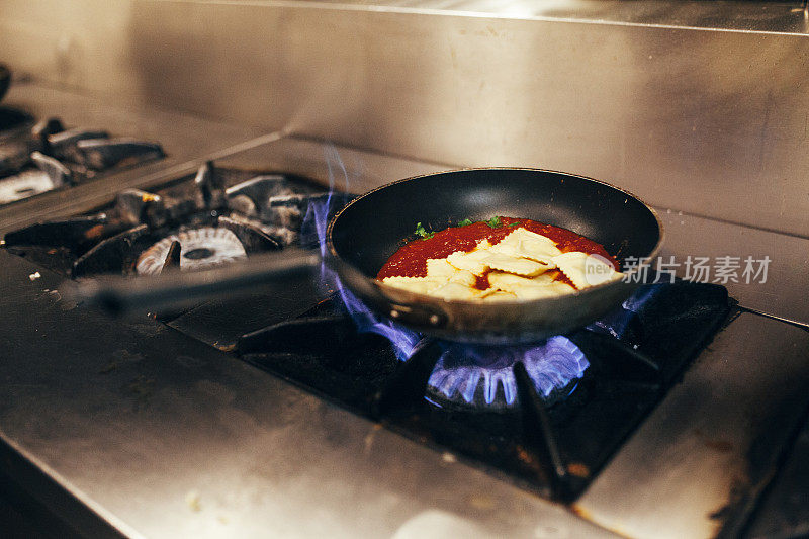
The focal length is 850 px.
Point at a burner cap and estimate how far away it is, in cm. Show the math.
Position in the image: (192, 250)
Opposite edges: (138, 260), (241, 242)
Size in pixels = sqrt((241 - 138)^2 + (260 - 242)^2) = 105 px
Real size ≈ 10.5 cm
Distance = focal length * real size / size in pixels = 850 * 10.5 / 105 = 85.0 cm
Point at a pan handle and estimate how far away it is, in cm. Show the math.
Position in the image: (192, 283)
Opposite edges: (77, 301), (320, 263)
Size in pixels = sqrt((320 - 77)^2 + (301 - 263)^2) = 246 px
Real size ≈ 15.8 cm
Distance = focal length * real size / size in pixels = 850 * 15.8 / 246 = 54.6 cm
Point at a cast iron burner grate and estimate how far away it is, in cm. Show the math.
Position in the image: (528, 427)
Opposite edges: (245, 358), (682, 370)
Size in pixels = sqrt((682 - 245)^2 + (370 - 358)^2) = 437 px
Real size ≈ 32.3 cm
Distance = focal length * real size / size in pixels = 850 * 32.3 / 437 = 62.8 cm
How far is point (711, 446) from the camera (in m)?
0.574
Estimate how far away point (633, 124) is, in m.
0.822
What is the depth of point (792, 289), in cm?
72.1
